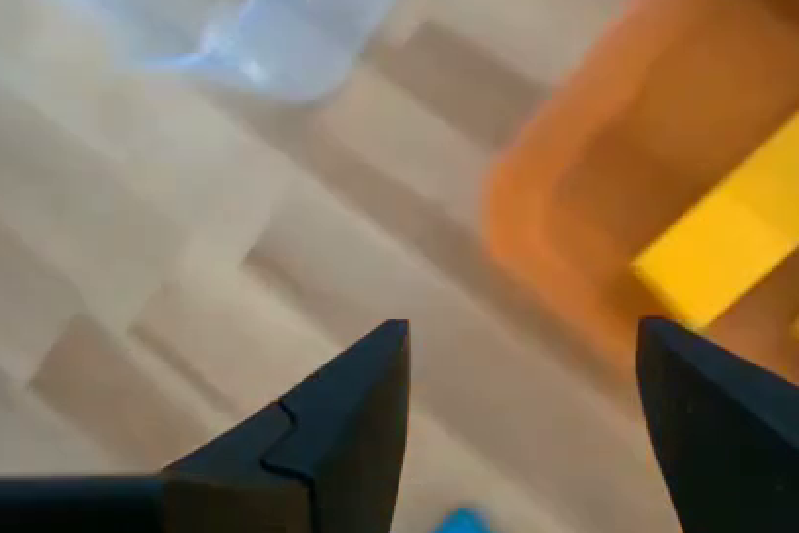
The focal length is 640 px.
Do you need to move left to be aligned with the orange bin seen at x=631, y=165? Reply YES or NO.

NO

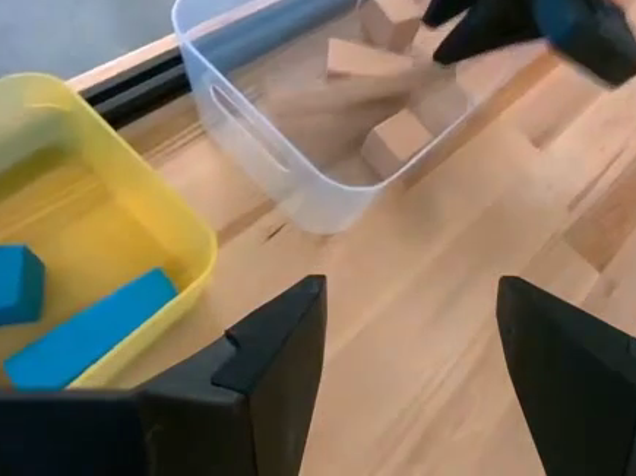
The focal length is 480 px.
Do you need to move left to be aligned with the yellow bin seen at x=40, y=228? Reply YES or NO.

YES

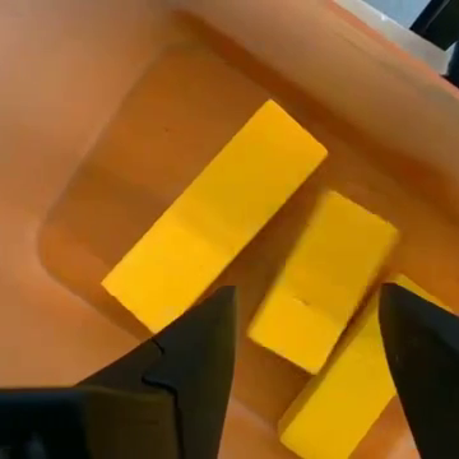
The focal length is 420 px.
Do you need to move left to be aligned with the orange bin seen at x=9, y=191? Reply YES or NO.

YES

